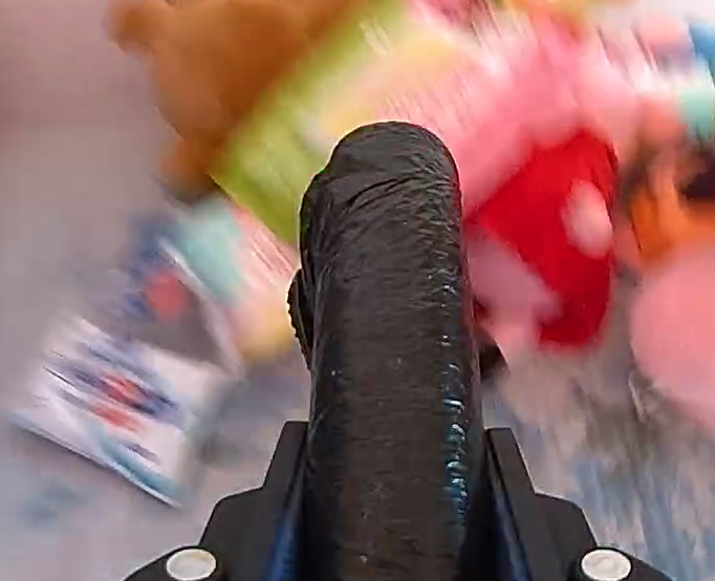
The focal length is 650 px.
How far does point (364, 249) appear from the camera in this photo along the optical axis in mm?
119

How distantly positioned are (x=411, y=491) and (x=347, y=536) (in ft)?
0.038

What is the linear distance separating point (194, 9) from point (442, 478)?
29.3 cm

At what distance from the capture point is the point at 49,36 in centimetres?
51.4

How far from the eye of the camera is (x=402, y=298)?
112 mm

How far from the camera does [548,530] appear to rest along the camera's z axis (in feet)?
0.290

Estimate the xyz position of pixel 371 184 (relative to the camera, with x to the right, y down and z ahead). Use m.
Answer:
(0.003, -0.022, 0.130)

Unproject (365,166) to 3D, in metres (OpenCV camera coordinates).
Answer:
(0.002, -0.026, 0.134)

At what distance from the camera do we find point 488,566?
0.091 m

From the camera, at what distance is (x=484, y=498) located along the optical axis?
0.097m

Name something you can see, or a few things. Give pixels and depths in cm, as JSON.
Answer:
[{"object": "black wrapped roll", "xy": [390, 482], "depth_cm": 9.4}]

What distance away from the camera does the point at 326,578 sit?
0.088m

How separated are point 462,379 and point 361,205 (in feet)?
0.135

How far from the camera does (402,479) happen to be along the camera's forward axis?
0.309ft
